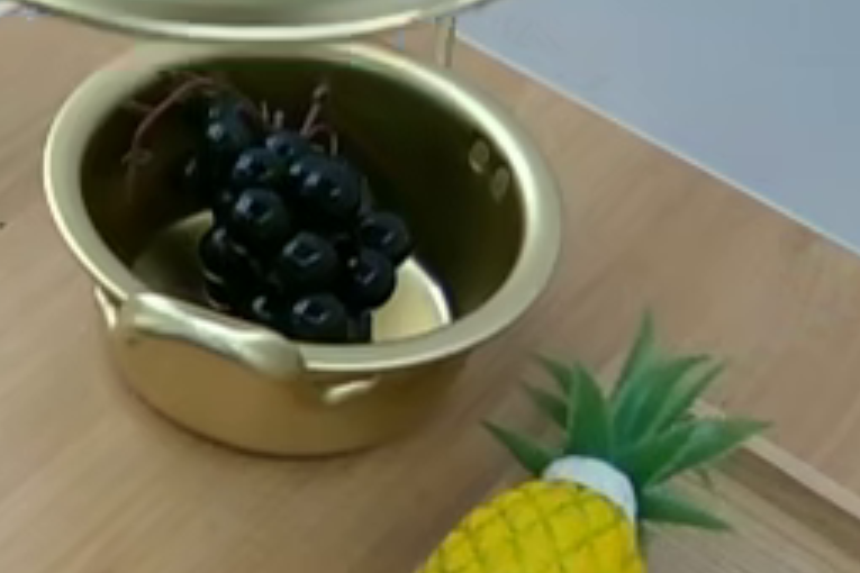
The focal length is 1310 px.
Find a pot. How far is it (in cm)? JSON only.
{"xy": [440, 156], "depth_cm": 46.8}
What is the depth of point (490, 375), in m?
0.468
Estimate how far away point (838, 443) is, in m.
0.464
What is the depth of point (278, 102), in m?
0.478
